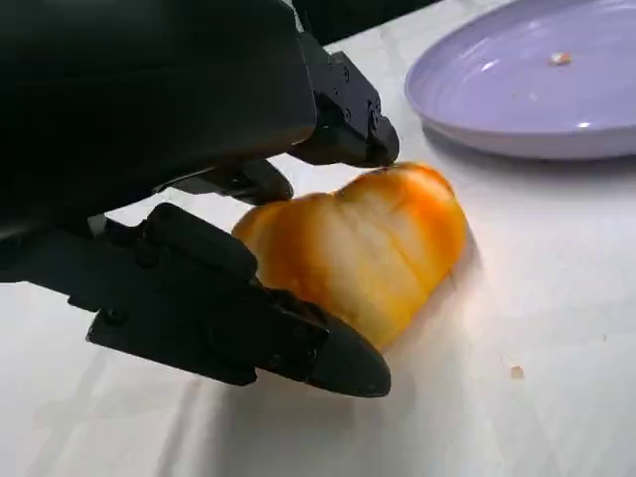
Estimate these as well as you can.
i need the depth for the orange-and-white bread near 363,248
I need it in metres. 0.128
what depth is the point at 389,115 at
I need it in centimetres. 28.4
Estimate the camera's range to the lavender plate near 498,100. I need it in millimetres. 235
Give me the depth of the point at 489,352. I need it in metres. 0.129
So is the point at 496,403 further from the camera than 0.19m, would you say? no
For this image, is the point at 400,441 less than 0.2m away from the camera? yes
